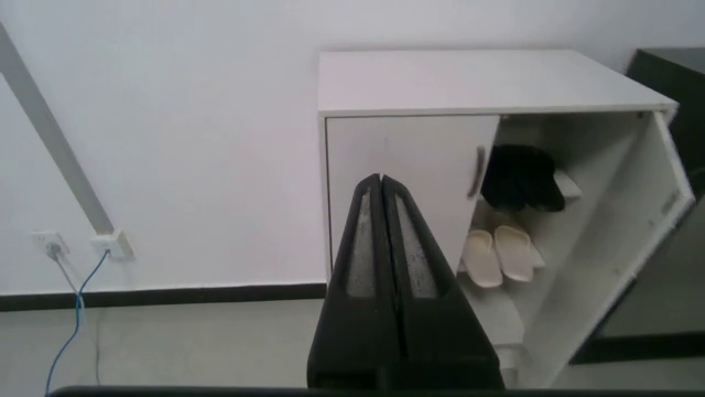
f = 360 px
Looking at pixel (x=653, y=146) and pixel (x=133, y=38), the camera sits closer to pixel (x=653, y=146).
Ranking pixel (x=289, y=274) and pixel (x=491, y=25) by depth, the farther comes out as pixel (x=289, y=274).
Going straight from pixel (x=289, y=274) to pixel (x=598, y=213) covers 887 millimetres.
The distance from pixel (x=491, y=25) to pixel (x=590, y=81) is 242 millimetres.
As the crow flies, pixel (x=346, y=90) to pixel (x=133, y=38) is 490 millimetres.
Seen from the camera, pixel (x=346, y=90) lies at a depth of 591 millimetres.
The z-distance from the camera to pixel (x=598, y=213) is 733 millimetres.
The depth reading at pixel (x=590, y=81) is 642 millimetres.
